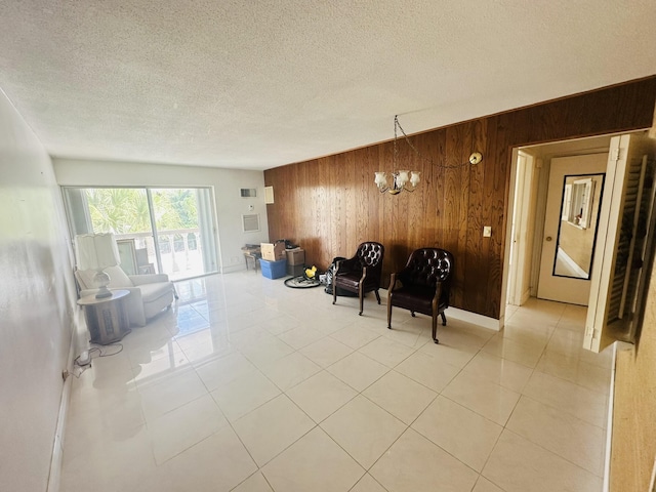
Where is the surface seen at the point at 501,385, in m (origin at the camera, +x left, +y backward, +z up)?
(-1.44, -2.19, -1.16)

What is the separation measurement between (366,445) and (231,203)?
18.3 ft

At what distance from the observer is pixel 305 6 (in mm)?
1210

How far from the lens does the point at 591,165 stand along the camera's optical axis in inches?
137

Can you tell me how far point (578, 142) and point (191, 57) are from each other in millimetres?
4034

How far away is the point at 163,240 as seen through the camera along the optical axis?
556cm

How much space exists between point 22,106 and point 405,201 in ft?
13.0

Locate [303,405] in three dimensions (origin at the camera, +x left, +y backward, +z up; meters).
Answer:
(0.19, -2.03, -1.22)

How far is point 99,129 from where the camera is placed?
2.88 m

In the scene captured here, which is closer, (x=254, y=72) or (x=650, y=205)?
(x=650, y=205)

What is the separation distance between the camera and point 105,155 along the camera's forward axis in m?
4.18

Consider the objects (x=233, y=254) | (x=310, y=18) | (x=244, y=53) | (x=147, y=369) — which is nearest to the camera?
(x=310, y=18)

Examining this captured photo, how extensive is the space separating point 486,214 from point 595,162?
1.88m

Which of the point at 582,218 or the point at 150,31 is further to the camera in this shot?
the point at 582,218

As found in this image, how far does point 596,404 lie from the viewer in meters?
1.95

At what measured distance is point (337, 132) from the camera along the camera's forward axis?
3305 millimetres

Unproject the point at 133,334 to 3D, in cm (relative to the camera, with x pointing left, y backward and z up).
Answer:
(241, -328, -110)

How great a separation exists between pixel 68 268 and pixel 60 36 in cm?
353

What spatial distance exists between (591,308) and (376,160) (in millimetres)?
3148

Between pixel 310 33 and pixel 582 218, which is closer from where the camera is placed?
pixel 310 33

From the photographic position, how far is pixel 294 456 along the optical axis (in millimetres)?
1627

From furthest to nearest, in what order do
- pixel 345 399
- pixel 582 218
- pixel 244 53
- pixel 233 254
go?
pixel 233 254 → pixel 582 218 → pixel 345 399 → pixel 244 53

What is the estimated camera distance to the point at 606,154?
340 cm
